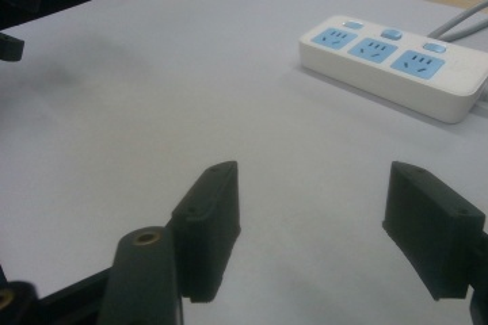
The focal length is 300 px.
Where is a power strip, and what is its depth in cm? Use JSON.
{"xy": [427, 73], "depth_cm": 23.4}
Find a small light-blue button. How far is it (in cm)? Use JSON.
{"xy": [392, 34], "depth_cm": 27.4}
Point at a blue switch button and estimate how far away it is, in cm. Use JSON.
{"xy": [354, 25], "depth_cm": 29.8}
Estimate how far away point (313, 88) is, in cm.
28.4
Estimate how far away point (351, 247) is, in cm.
17.8
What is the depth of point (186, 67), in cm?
33.1
